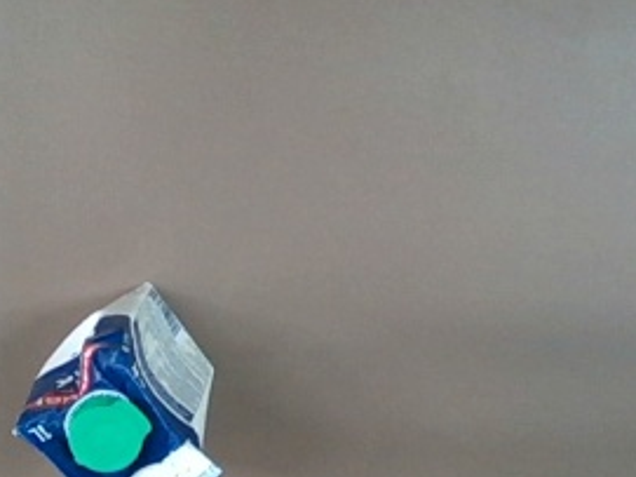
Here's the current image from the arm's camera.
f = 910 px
Query: What is the distance between the camera and the milk at (120, 421)?
Result: It's 36.1 centimeters away.
Query: Give the 3D distance separating the surface at (188, 398) and the milk at (120, 421).
Result: That's roughly 11.5 centimeters.
Query: What's the camera's distance to the surface at (423, 381)?
Result: 58.2 centimeters from the camera.
Query: How far does the surface at (580, 398) lie from the point of view of this shot?
Result: The depth is 59.8 centimeters.
